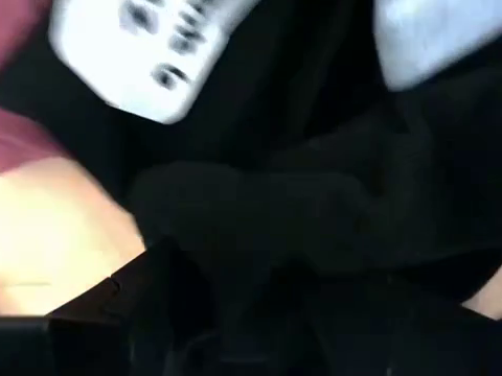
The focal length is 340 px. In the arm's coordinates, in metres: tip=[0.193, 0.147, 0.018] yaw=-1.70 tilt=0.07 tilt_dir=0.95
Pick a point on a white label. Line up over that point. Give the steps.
White label: pixel (151, 47)
Where the gripper would land: (236, 246)
Gap right in the image ≈ -0.023 m
Gap up in the image ≈ 0.059 m
Image right, in the arm's axes = (cos(yaw), sin(yaw)) = (cos(-1.70), sin(-1.70)) = (-0.129, -0.992)
Image up, in the arm's axes = (-sin(yaw), cos(yaw)) = (0.992, -0.129)
Move = gap right × image right + gap up × image up = -0.023 × (-0.129, -0.992) + 0.059 × (0.992, -0.129) = (0.061, 0.015) m
Target = tip + move = (0.193, 0.147) + (0.061, 0.015) = (0.254, 0.162) m
Length of the move = √(0.061² + 0.015²) = 0.063 m
Already lined up (within 0.02 m)? 0.063 ≥ 0.02, so no
